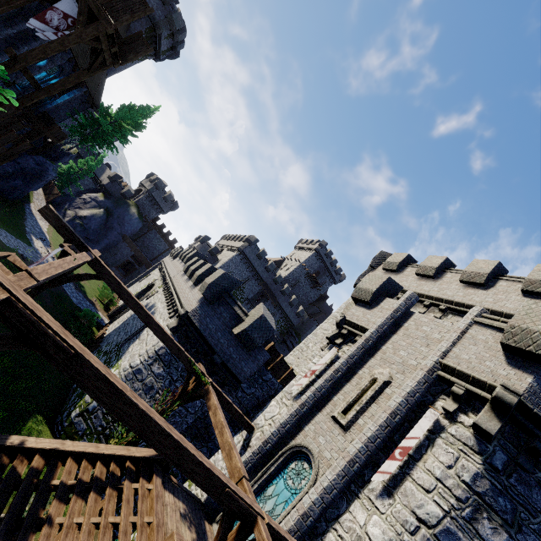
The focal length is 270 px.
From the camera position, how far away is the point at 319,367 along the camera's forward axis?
1239 cm

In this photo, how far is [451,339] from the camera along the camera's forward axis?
31.6 feet

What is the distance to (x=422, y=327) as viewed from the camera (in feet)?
37.4

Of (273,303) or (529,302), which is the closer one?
(529,302)

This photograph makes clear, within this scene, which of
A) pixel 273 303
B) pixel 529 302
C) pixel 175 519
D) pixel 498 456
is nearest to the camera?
pixel 498 456

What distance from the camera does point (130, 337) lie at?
61.5 ft

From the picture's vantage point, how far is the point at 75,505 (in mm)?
6578

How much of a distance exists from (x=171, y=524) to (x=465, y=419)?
893 centimetres

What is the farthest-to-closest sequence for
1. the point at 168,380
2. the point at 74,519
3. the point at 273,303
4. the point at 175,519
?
the point at 273,303, the point at 168,380, the point at 175,519, the point at 74,519

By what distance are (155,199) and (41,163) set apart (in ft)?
83.4

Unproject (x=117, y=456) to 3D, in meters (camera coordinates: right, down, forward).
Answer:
(-4.65, 5.68, 8.24)

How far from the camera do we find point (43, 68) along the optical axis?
2252cm

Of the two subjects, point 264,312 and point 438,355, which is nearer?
point 438,355

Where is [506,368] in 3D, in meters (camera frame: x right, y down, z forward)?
(7.05, 2.91, 8.07)

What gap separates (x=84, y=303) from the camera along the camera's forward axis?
28203 mm

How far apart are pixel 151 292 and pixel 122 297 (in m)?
21.1

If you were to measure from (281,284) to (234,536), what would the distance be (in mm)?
48364

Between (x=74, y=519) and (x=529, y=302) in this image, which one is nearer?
(x=74, y=519)

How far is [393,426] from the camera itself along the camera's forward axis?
8.52 metres

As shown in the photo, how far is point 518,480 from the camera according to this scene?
6938mm

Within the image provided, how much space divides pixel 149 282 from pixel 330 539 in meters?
33.8

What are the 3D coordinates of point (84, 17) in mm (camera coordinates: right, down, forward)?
(-8526, -11633, 12430)

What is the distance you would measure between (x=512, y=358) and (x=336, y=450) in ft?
20.4
